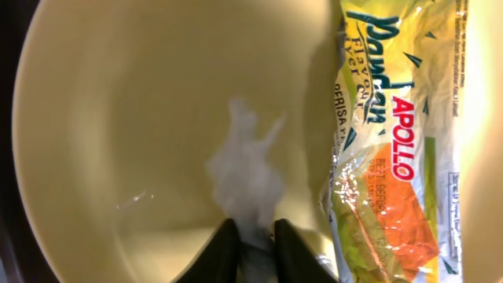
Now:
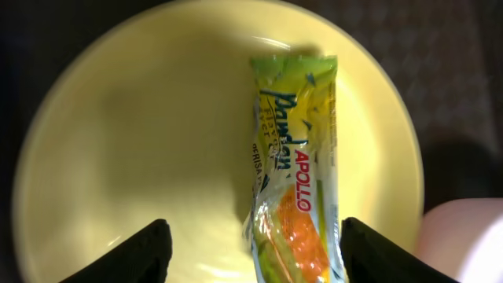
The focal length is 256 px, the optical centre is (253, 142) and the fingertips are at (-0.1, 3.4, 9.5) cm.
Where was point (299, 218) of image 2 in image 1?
[395, 188]
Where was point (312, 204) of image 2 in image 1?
[416, 171]
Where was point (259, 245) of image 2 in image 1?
[339, 217]
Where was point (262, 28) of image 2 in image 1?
out of view
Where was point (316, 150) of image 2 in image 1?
[427, 95]
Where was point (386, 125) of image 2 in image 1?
out of view
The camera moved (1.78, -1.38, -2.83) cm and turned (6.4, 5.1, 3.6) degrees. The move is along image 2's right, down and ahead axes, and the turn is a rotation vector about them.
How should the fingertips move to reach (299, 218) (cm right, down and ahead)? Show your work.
Match in image 1: (395, 188)
Lens distortion: small
Corrected for the turn = (395, 188) rotated by (-6.4, -5.1, -3.6) degrees = (373, 207)
Parallax in x = 373 - 299 = 74 px
Pixels from centre = 373 - 253 = 120 px
Depth = (focal length * move right - pixels from centre * move ahead) / parallax = (256 * 1.78 - 120 * (-2.83)) / 74 = (455.68 - (-339.6)) / 74 = 795.28 / 74 = 10.7 cm
Right of the camera = (x - centre x) * depth / focal length = (299 - 253) * 10.7 / 256 = 1.9 cm
Down from the camera = (y - centre y) * depth / focal length = (218 - 142) * 10.7 / 256 = 3.2 cm
Offset = (right, down, depth) - fingertips = (1.9, 3.2, 10.7) - (-0.1, 3.4, 9.5) = (2.0, -0.2, 1.2) cm
Would the fingertips close on that exact spot? maybe
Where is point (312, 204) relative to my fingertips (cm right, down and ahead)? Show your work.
Match in image 1: (416, 171)
Lens distortion: small
Corrected for the turn = (416, 171) rotated by (-6.4, -5.1, -3.6) degrees = (390, 189)
Parallax in x = 390 - 312 = 78 px
Pixels from centre = 390 - 253 = 137 px
Depth = (focal length * move right - pixels from centre * move ahead) / parallax = (256 * 1.78 - 137 * (-2.83)) / 78 = (455.68 - (-387.71)) / 78 = 843.39 / 78 = 10.8 cm
Right of the camera = (x - centre x) * depth / focal length = (312 - 253) * 10.8 / 256 = 2.5 cm
Down from the camera = (y - centre y) * depth / focal length = (204 - 142) * 10.8 / 256 = 2.6 cm
Offset = (right, down, depth) - fingertips = (2.5, 2.6, 10.8) - (-0.1, 3.4, 9.5) = (2.6, -0.8, 1.3) cm
Would the fingertips close on that exact spot? maybe
